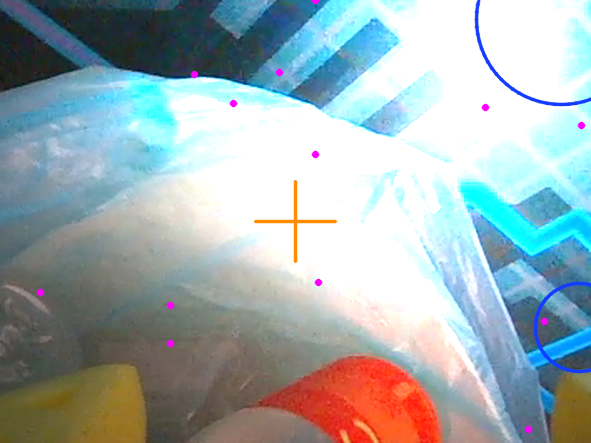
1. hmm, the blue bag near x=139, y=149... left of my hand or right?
left
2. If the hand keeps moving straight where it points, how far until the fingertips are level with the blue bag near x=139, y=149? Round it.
7 centimetres
